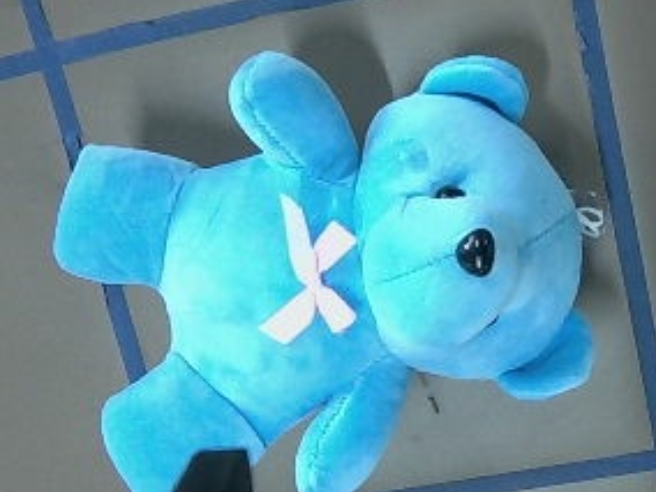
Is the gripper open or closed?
Can't tell; only one dark tip shows.
For this image, determine the depth of the teddy bear @ <331, 269>. Give it in mm.
423 mm
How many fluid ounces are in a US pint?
There are 16 US fluid ounces in a US pint.
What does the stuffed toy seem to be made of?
It seems to be made of soft, plush fabric.
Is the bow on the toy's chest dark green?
No, it's pale pink.
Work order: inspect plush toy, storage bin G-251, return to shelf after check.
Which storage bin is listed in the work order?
G-251
